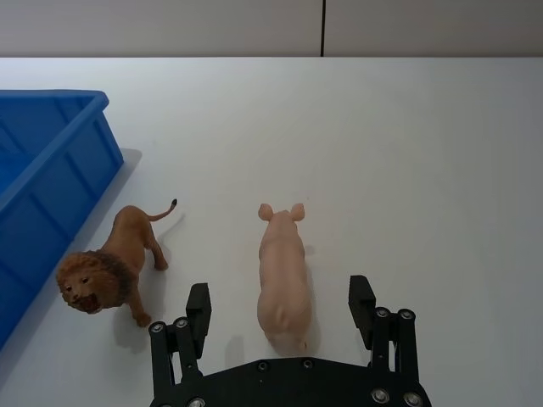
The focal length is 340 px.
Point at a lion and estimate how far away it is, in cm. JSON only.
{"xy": [97, 280], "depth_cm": 17.0}
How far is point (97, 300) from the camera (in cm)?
16.9
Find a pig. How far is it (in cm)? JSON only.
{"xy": [285, 296], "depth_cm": 17.4}
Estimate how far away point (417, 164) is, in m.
0.31
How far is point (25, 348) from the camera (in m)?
0.21
